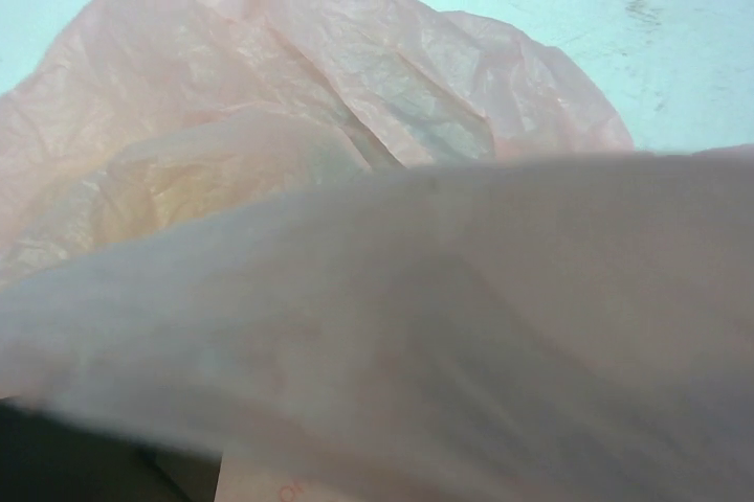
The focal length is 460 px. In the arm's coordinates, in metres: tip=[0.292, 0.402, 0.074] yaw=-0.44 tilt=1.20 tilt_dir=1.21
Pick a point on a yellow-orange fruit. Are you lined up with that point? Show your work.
Yellow-orange fruit: at (169, 188)
Spot straight below the gripper: (347, 332)
Offset right in the picture ≈ -0.092 m
Offset up in the picture ≈ 0.076 m
Picture right, in the arm's axes = (cos(yaw), sin(yaw)) = (cos(-0.44), sin(-0.44)) = (0.905, -0.426)
Picture up, in the arm's axes = (-sin(yaw), cos(yaw)) = (0.426, 0.905)
Move = offset right × picture right + offset up × picture up = -0.092 × (0.905, -0.426) + 0.076 × (0.426, 0.905) = (-0.051, 0.108) m
Target = tip + move = (0.292, 0.402) + (-0.051, 0.108) = (0.241, 0.510) m
Length of the move = √((-0.051)² + 0.108²) = 0.119 m
Lined up (within 0.02 m)? 0.119 ≥ 0.02, so no
